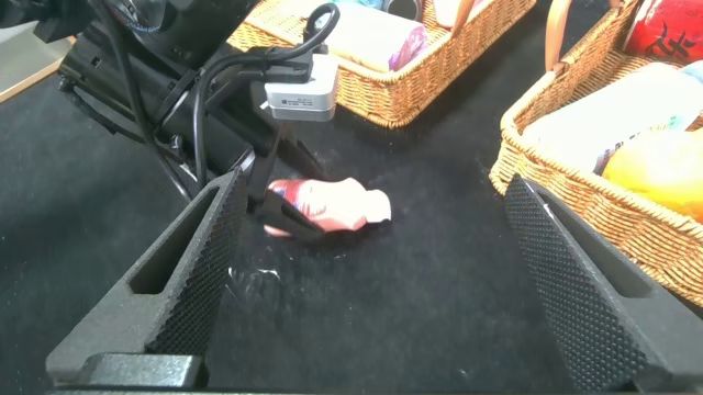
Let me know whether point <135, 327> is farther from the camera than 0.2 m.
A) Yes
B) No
B
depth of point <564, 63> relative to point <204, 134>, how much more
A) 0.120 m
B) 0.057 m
B
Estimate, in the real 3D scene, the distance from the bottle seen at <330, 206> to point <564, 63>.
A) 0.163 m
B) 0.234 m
B
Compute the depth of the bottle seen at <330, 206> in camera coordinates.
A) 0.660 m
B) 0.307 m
B
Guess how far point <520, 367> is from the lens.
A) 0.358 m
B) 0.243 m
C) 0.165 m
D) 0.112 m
B
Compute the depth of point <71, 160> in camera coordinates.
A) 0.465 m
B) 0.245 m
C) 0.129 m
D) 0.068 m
A
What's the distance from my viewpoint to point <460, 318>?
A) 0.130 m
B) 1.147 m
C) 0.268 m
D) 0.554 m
C
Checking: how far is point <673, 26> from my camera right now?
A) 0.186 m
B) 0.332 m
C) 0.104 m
B
